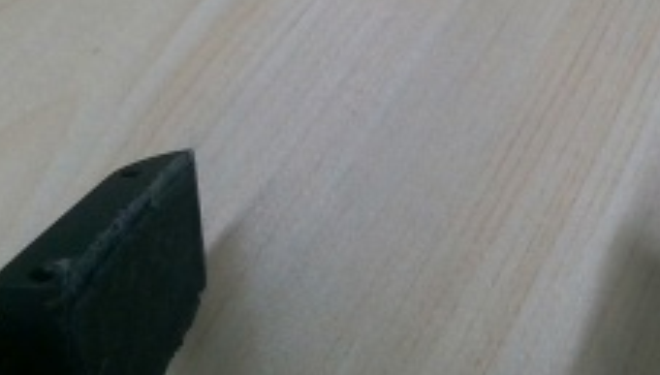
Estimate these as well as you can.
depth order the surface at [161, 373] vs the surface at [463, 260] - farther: surface at [463, 260]
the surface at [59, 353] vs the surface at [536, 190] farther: surface at [536, 190]
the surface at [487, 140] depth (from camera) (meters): 0.112
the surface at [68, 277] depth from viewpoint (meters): 0.064
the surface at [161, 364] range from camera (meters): 0.081
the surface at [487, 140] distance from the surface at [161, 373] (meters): 0.066
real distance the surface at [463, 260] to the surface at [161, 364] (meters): 0.049
